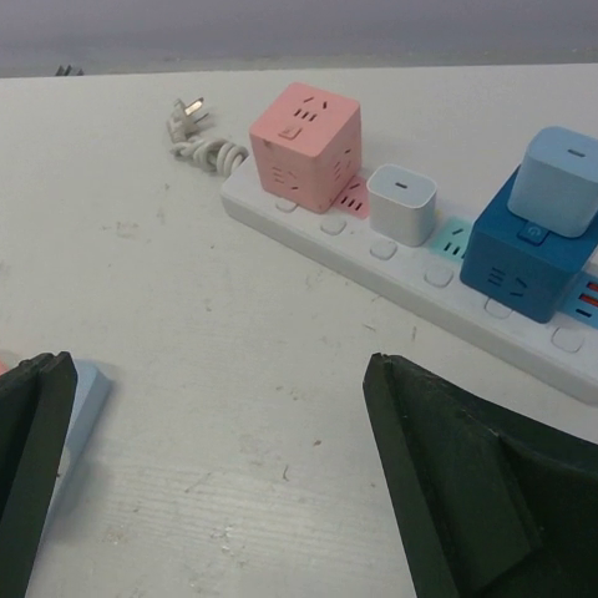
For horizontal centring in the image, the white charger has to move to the left.
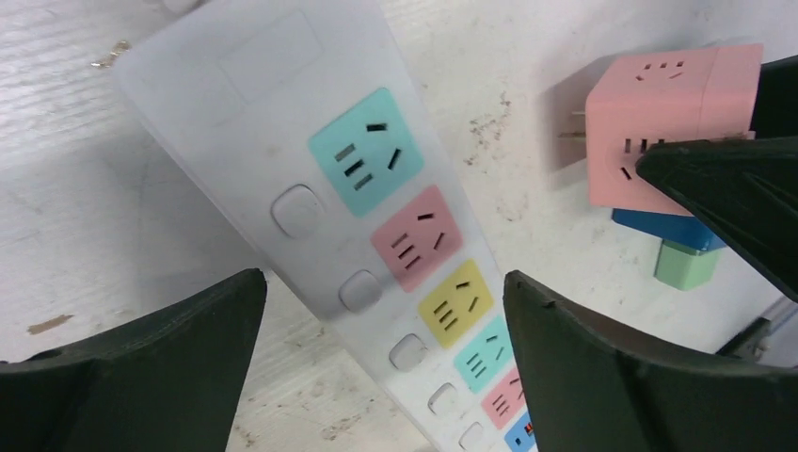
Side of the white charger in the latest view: left.
